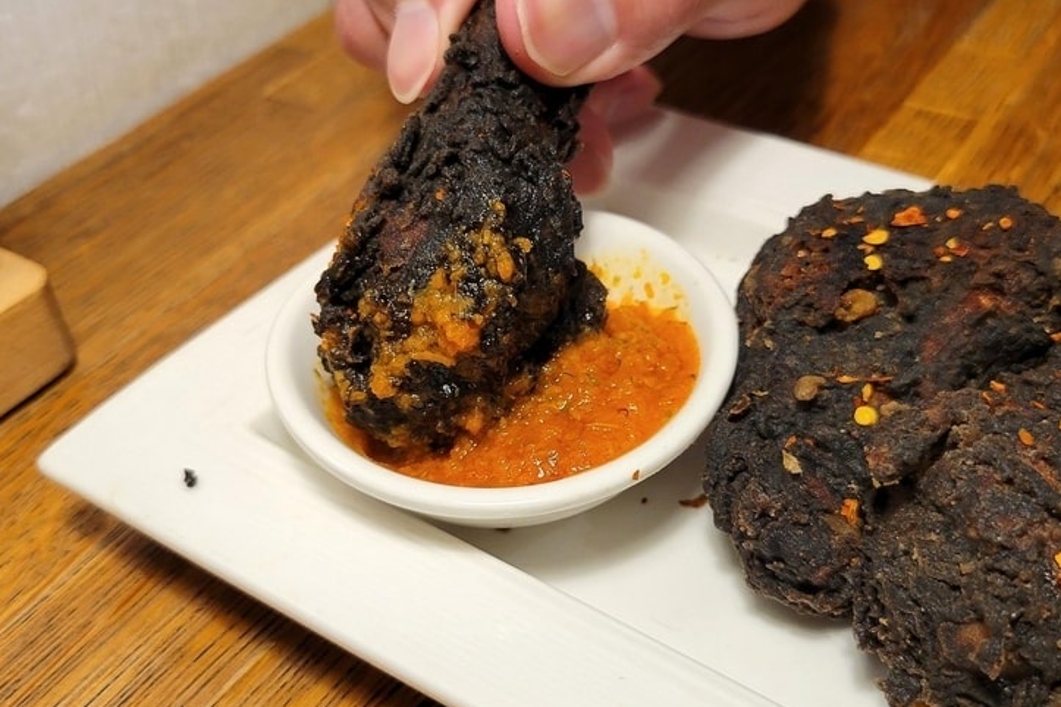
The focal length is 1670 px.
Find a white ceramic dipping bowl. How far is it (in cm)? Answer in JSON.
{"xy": [551, 499], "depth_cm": 29.0}
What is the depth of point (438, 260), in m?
0.296
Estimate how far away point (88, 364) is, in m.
0.374
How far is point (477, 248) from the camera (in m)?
0.297
